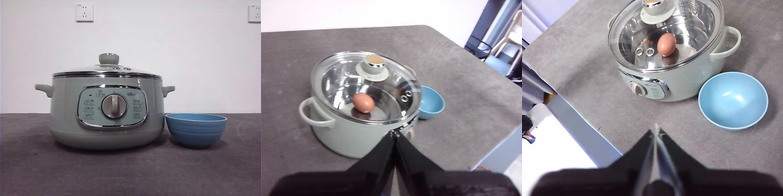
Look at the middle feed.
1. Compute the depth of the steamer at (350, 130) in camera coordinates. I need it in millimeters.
~330 millimeters
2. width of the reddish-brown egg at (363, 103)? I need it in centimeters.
~5.6 centimeters
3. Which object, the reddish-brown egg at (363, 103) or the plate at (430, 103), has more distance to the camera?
the plate
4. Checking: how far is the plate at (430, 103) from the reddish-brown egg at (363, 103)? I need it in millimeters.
~242 millimeters
